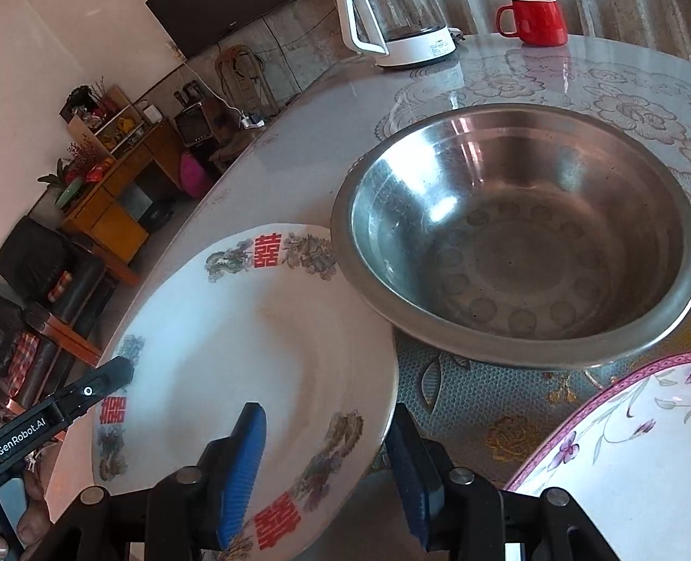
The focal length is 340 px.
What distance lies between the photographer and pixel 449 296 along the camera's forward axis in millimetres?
165

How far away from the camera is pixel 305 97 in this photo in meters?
0.513

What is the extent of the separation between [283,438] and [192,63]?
8.384 feet

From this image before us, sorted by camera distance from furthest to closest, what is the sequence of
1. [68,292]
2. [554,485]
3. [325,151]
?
[68,292]
[325,151]
[554,485]

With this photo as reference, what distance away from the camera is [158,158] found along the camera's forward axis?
7.658 ft

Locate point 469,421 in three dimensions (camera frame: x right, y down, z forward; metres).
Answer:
(0.053, 0.057, 0.125)

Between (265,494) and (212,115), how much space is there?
2.495 m

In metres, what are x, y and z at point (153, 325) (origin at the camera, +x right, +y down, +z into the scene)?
(-0.132, 0.028, 0.204)

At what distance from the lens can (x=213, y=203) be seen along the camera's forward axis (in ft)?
1.196

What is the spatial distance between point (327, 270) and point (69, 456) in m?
0.301

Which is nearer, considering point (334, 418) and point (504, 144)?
point (334, 418)

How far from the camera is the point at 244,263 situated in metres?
0.202

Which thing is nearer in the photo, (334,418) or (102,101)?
(334,418)

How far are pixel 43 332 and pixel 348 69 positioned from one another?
229.5 cm

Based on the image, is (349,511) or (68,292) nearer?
(349,511)

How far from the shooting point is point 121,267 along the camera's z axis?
213.2 cm

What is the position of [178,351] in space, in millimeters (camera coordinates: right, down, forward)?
(-111, 45, 199)

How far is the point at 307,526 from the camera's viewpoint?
0.087 meters

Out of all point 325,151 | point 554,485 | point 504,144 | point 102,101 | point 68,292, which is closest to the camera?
point 554,485

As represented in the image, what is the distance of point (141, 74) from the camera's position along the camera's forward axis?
1964 mm

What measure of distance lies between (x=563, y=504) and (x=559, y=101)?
353 mm

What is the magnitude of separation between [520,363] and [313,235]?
0.414ft

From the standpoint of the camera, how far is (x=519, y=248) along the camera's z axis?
16.6 centimetres
